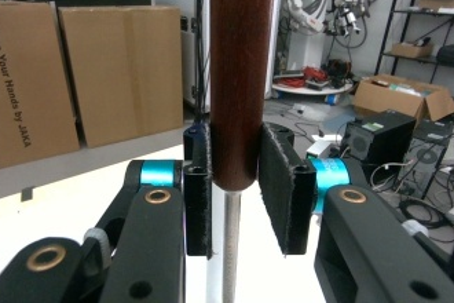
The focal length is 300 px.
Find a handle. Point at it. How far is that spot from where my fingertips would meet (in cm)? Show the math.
Where the fingertips would meet: at (228, 154), depth ≈ 11.2 cm
Handle: at (241, 76), depth ≈ 8.8 cm
Forward = object depth - fingertip depth = 8.8 - 11.2 = -2.4 cm
Right of the fingertips ≈ 0.2 cm
Down from the fingertips ≈ -2.4 cm
Straight-line distance = √(forward² + right² + down²) = √((-2.4)² + 0.2² + (-2.4)²) = 3.4 cm
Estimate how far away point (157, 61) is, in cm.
210.8
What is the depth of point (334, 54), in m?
3.25
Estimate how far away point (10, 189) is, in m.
1.71
